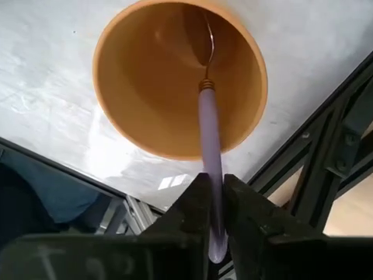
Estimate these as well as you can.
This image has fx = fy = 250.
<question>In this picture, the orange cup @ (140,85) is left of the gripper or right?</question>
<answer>Left.</answer>
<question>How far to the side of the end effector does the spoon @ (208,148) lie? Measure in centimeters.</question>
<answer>Left: 0.5 centimetres.</answer>
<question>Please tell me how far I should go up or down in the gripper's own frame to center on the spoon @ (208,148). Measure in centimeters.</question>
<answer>Up: 1.7 centimetres.</answer>
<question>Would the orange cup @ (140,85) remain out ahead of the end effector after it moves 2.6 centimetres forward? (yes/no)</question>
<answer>Yes.</answer>
